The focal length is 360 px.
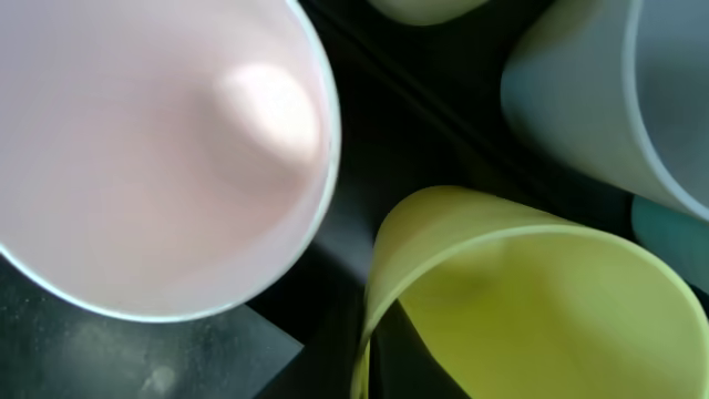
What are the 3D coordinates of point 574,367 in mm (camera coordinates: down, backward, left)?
(50, -106, -68)

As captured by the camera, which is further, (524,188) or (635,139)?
(524,188)

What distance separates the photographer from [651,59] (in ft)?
0.463

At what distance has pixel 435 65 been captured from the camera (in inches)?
5.88

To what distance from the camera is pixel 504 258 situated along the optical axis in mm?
146

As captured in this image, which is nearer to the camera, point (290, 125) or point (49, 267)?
point (49, 267)

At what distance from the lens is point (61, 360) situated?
0.168m

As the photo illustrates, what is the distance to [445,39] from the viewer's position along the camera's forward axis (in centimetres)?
14.8

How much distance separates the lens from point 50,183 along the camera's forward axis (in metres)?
0.077

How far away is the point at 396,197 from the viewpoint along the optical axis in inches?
6.24

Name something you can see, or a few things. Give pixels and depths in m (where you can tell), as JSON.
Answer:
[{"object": "yellow cup", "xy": [532, 299], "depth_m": 0.129}, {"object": "pale cup", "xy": [145, 145]}]

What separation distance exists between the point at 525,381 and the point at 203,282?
0.332 ft

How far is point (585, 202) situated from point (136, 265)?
0.173m

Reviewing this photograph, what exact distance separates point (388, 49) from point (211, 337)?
0.152 metres

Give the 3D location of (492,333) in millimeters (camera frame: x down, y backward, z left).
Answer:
(49, -133, -54)

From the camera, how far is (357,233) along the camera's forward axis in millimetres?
161

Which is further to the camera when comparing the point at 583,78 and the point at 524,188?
the point at 524,188

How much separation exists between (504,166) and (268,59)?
0.107m
